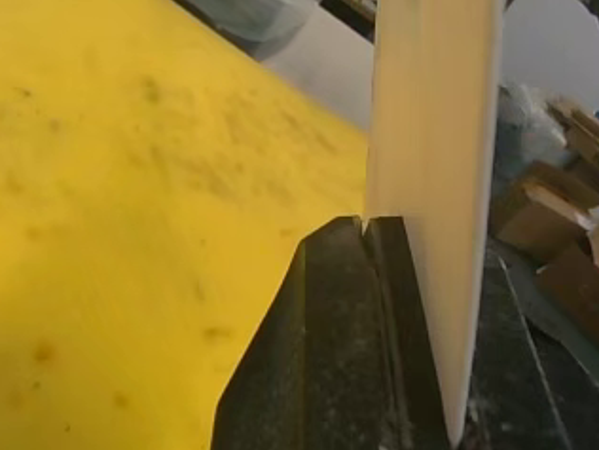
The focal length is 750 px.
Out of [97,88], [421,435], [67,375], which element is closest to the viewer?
[421,435]

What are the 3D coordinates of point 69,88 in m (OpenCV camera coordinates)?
(-0.090, -0.054, 0.296)

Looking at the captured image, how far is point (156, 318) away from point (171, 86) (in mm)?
144

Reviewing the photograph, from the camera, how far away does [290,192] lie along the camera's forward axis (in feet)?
1.091

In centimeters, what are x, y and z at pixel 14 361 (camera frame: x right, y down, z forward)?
(-7.2, 3.4, 19.4)

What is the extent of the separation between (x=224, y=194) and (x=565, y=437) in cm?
25.0

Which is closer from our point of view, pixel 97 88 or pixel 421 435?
pixel 421 435

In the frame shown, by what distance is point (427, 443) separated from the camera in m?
0.059

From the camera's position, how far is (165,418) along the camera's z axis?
207mm

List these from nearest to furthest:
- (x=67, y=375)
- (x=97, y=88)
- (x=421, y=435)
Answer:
(x=421, y=435) < (x=67, y=375) < (x=97, y=88)

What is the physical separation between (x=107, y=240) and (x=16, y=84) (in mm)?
78

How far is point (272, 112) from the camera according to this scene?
38.1 centimetres

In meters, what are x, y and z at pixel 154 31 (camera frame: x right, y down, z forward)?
(-0.073, -0.097, 0.376)

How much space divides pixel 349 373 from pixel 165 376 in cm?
16.2

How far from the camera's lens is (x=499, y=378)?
0.064 m

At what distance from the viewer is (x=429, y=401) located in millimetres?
62

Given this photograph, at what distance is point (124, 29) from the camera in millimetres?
359

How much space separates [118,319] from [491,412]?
177 millimetres

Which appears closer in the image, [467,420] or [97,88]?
[467,420]

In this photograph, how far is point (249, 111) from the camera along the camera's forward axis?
36.9 centimetres

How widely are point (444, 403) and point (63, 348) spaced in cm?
16.3

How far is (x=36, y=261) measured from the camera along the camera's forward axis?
0.222m

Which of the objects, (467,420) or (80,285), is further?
(80,285)
